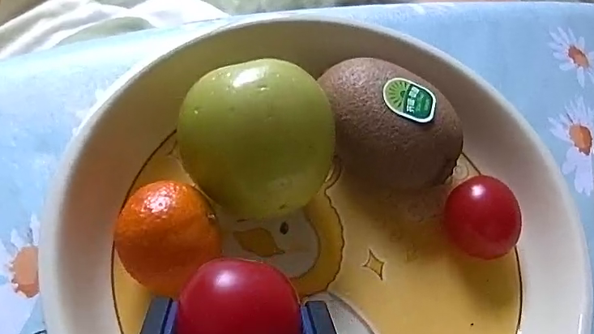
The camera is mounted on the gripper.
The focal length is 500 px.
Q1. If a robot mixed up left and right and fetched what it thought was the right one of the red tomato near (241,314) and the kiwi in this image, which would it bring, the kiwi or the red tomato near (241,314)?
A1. The red tomato

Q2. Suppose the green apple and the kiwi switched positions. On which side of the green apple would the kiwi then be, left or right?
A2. Left

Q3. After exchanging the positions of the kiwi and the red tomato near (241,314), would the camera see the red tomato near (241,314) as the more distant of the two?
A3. Yes

